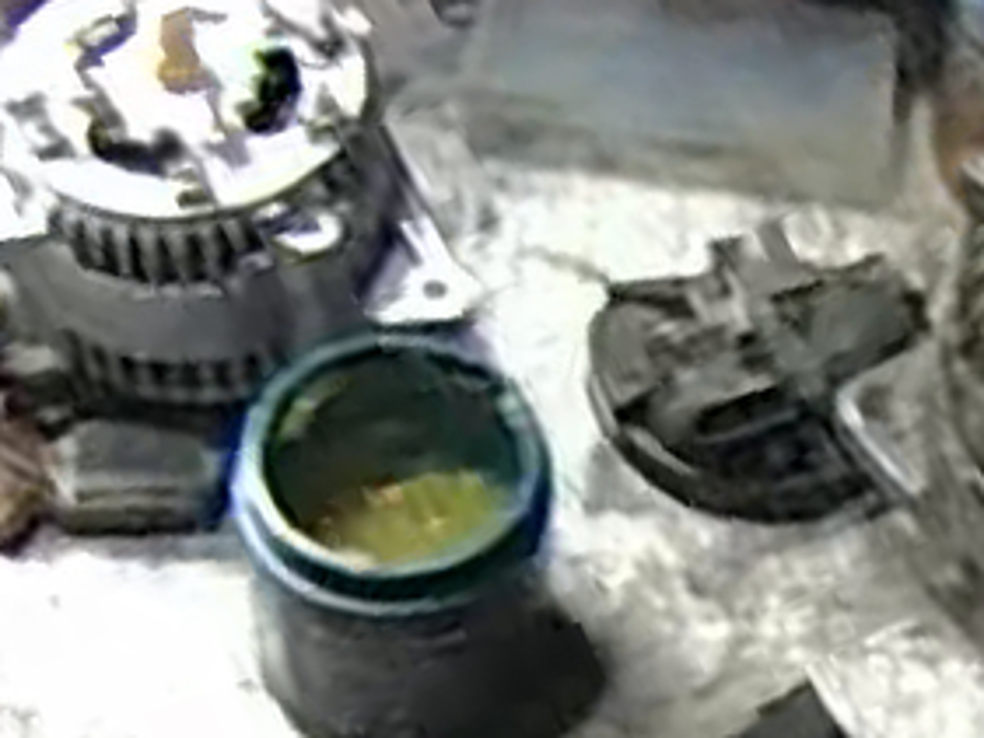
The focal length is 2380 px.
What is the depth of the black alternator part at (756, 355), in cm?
80.6
